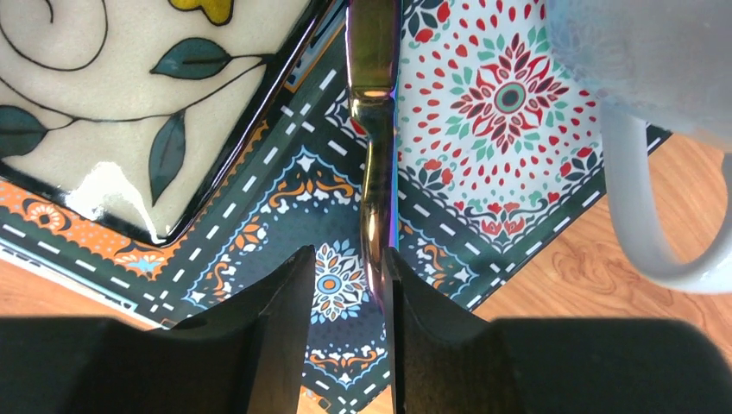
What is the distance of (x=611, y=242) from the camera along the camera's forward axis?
7.21 inches

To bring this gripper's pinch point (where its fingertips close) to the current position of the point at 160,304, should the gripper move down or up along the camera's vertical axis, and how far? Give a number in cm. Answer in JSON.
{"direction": "down", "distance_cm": 3.1}

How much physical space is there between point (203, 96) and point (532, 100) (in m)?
0.124

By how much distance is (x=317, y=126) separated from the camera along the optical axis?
0.148 metres

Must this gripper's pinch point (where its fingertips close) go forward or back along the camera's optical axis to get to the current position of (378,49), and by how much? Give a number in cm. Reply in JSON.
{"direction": "back", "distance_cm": 1.9}

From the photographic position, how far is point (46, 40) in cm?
12.2

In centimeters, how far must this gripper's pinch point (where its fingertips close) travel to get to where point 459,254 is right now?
6.0

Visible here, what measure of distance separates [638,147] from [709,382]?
12.4cm

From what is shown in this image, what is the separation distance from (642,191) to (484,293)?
0.084m

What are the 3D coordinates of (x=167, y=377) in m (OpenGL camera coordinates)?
(-0.025, -0.022, -0.047)

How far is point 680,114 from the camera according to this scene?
87 mm

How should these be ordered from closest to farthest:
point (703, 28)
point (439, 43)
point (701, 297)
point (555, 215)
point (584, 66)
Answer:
1. point (703, 28)
2. point (584, 66)
3. point (439, 43)
4. point (555, 215)
5. point (701, 297)

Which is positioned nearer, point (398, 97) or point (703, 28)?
point (703, 28)

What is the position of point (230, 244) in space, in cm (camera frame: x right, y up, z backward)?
(-6.1, -1.9, -17.1)

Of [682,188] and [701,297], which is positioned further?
[701,297]

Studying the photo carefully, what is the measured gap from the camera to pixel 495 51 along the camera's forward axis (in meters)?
0.138

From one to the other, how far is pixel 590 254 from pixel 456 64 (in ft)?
0.397

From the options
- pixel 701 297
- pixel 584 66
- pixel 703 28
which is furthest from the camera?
pixel 701 297

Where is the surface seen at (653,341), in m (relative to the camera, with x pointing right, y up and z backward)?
(0.025, -0.012, -0.032)

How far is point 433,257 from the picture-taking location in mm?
178

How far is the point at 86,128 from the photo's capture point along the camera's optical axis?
0.134 meters

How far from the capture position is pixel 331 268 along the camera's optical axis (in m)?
0.180

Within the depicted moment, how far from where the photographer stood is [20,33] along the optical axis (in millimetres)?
121

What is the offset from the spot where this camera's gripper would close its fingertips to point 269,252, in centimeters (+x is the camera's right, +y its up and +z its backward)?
(-3.8, -0.3, -2.5)

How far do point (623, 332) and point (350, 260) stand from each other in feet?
0.487

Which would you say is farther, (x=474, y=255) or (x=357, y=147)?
(x=474, y=255)
